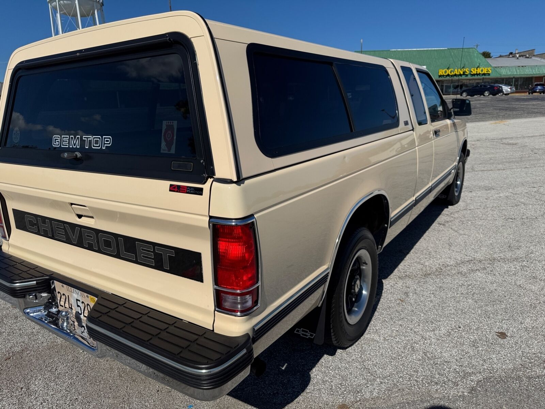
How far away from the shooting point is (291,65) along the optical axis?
2334mm

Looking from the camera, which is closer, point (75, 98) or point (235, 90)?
point (235, 90)

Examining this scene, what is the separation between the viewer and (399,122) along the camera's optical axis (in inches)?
145

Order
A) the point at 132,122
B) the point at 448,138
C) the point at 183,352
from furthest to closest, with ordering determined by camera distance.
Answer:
1. the point at 448,138
2. the point at 132,122
3. the point at 183,352

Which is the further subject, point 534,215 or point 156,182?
point 534,215

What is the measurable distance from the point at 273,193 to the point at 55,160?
1409 mm

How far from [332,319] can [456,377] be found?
0.90 meters

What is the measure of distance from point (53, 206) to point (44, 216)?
20 cm

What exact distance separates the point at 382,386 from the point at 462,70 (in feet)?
195

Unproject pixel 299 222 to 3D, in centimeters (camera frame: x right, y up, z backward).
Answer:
(14, -10, -214)

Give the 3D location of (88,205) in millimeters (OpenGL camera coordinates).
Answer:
(-1013, -5, -2195)

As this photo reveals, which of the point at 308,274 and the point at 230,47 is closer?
the point at 230,47

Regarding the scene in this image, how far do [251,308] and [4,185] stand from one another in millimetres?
1964

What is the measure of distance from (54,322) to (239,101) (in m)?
1.85

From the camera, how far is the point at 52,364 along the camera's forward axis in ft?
9.32

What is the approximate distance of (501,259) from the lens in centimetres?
440

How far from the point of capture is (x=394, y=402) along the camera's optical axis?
2453mm

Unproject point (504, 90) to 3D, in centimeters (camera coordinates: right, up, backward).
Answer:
(2610, 1276, -4491)

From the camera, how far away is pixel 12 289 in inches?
96.2

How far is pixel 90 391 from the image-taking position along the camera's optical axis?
258 centimetres

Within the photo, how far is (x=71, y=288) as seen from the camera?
2418mm

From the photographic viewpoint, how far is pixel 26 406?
8.12 feet

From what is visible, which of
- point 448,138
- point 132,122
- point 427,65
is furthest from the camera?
point 427,65
